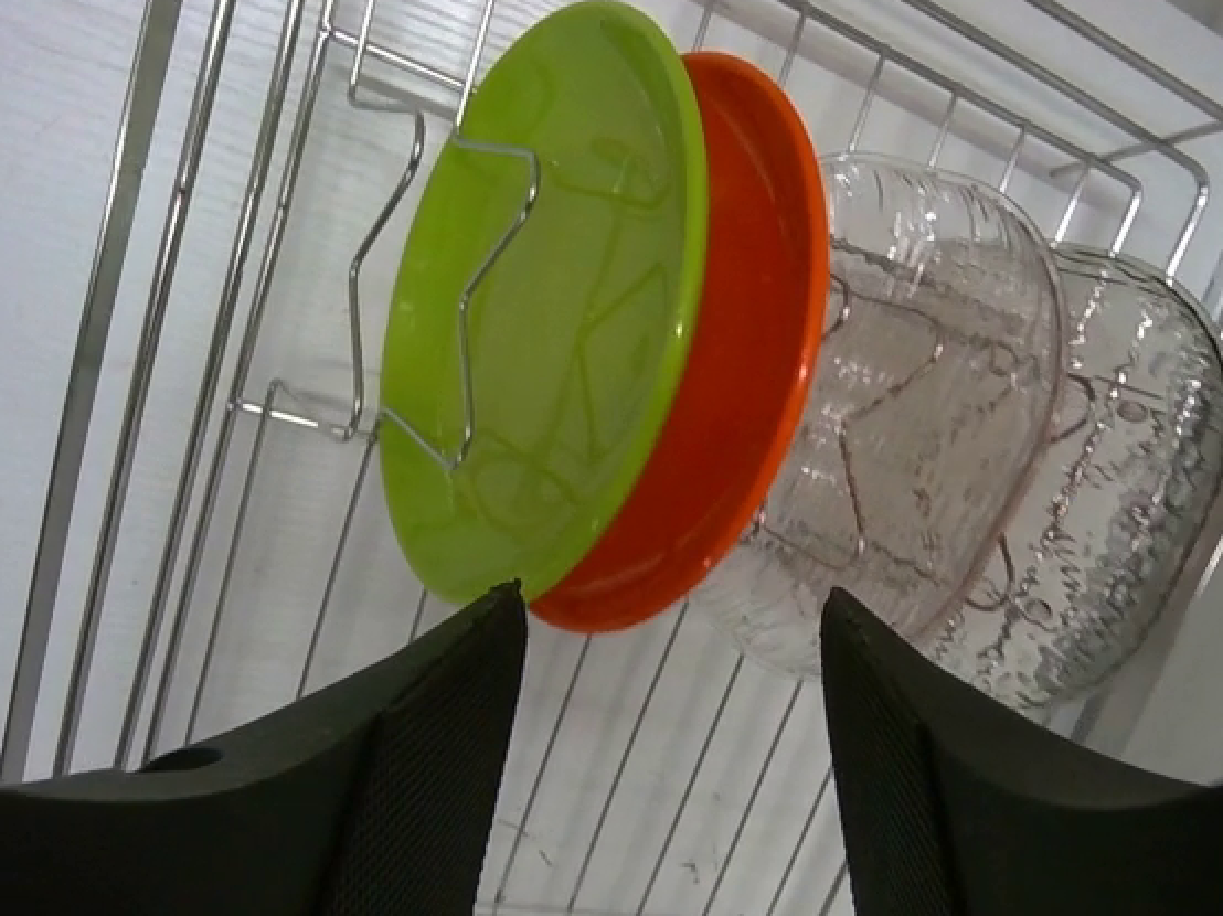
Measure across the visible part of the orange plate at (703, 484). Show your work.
Actual size ≈ 12.1 cm
Edge pixels: (636, 620), (783, 93)
Size in pixels = √((783 − 636)² + (620 − 93)²) = 547 px
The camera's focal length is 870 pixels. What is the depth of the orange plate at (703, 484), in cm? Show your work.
Distance = focal length × actual size ÷ size in pixels = 870 × 12.1 ÷ 547 = 19.2 cm
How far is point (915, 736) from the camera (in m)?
0.084
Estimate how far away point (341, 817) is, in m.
0.075
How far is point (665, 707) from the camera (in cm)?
35.9
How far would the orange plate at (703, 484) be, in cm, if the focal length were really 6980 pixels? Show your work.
Distance = focal length × actual size ÷ size in pixels = 6980 × 12.1 ÷ 547 = 154.4 cm
